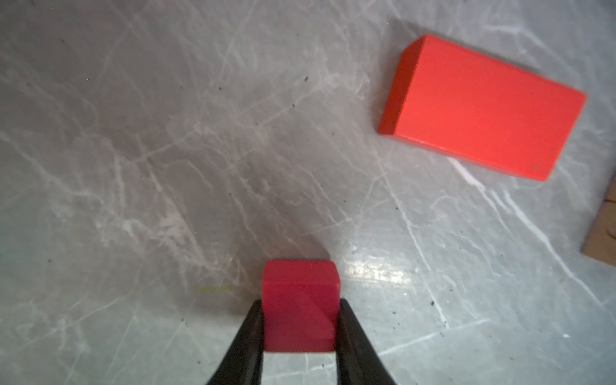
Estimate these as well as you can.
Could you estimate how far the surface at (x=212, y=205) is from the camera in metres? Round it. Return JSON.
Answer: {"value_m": 0.09}
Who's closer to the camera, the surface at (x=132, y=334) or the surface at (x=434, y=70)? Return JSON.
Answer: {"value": "surface at (x=434, y=70)"}
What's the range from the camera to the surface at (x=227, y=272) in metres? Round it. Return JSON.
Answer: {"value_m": 0.10}
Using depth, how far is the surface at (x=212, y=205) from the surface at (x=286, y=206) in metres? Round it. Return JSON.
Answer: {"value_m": 0.03}
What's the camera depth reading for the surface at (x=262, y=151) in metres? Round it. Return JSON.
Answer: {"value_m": 0.09}
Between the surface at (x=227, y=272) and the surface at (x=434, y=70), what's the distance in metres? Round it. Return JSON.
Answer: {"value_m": 0.11}
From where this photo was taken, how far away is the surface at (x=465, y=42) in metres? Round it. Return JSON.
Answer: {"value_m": 0.08}
